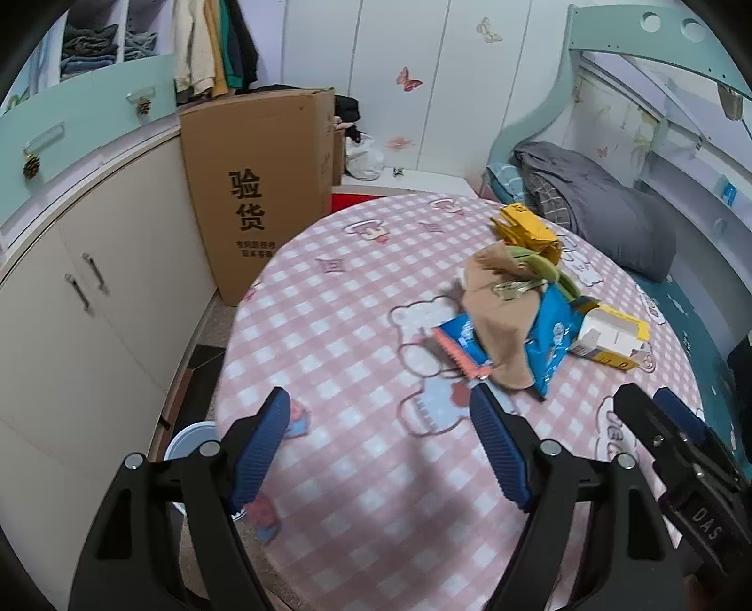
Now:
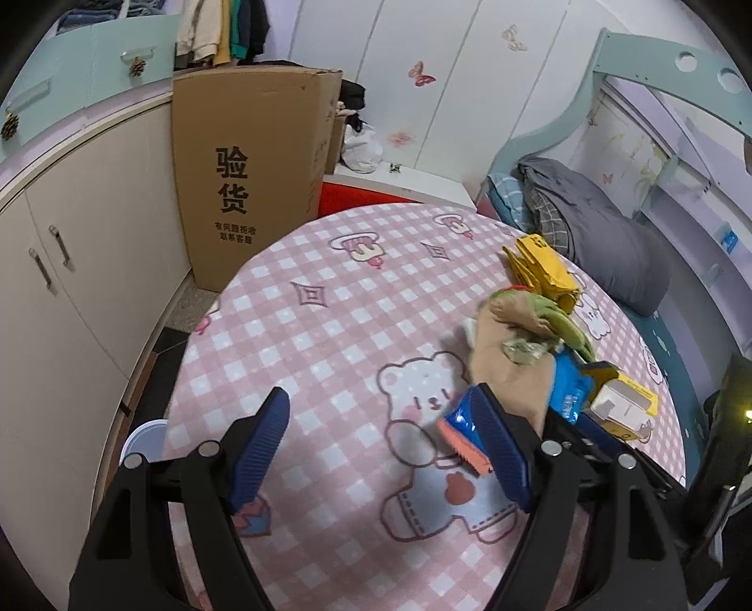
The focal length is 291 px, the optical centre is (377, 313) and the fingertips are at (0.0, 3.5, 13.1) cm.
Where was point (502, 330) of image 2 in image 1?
[488, 275]
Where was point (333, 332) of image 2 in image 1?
[352, 288]
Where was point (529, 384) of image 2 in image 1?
[515, 311]
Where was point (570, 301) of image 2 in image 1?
[554, 253]
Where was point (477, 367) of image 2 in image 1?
[469, 303]
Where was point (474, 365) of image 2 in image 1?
[467, 302]
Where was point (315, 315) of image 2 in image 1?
[337, 278]
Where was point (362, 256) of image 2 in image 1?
[370, 236]
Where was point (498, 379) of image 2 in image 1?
[486, 307]
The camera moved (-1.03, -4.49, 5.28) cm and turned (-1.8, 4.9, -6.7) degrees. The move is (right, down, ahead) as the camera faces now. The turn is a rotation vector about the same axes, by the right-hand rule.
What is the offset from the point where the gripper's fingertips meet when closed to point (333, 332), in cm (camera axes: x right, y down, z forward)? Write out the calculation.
In image 1: (352, 288)
Lens distortion: small
With the camera's turn undone = (352, 288) rotated by (1.8, -4.9, 6.7) degrees = (330, 274)
Parallax in y = 274 - 332 = -58 px
Pixels from centre = 274 - 313 = -39 px
Depth = (focal length * move down - pixels from centre * move ahead) / parallax = (291 * (-4.49) - (-39) * 5.28) / (-58) = (-1306.59 - (-205.92)) / (-58) = -1100.67 / (-58) = 19.0 cm
Right of the camera = (x - centre x) * depth / focal length = (333 - 377) * 19.0 / 291 = -2.9 cm
Down from the camera = (y - centre y) * depth / focal length = (332 - 313) * 19.0 / 291 = 1.2 cm
Offset = (right, down, depth) - fingertips = (-2.9, 1.2, 19.0) - (0.0, 3.5, 13.1) = (-2.9, -2.3, 5.9) cm
If I closed now, would that point be between the fingertips? no
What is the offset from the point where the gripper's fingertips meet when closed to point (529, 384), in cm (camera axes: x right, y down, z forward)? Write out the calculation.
In image 1: (515, 311)
Lens distortion: too large to triangulate
Estimated depth: about 16.4 cm
Right of the camera: about 9.7 cm
Down from the camera: about 4.5 cm
Offset = (right, down, depth) - fingertips = (9.7, 4.5, 16.4) - (0.0, 3.5, 13.1) = (9.7, 1.0, 3.3) cm
If I closed now, would that point be between the fingertips? no
